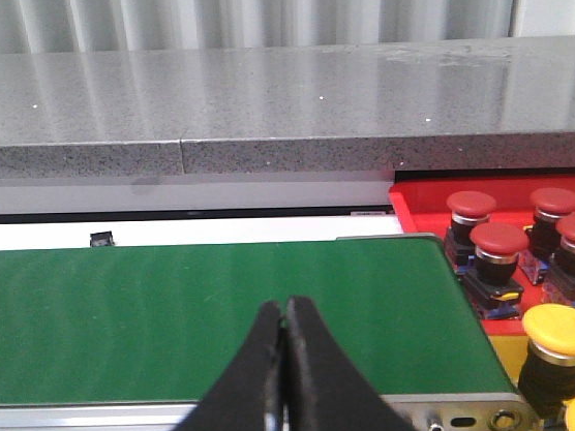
From the lens, the point at (x=42, y=288) is about 34.0 cm away.
Of the red tray at pixel (x=420, y=206) and the point at (x=124, y=364), the lower depth value goes to the point at (x=124, y=364).
The camera is separated from the point at (x=127, y=35) by 95.9 cm.
Straight-line distance, the red tray at pixel (x=420, y=206) to the point at (x=68, y=257): 35.1 cm.
Of the point at (x=41, y=423) and the point at (x=68, y=257), nearest the camera position is the point at (x=41, y=423).
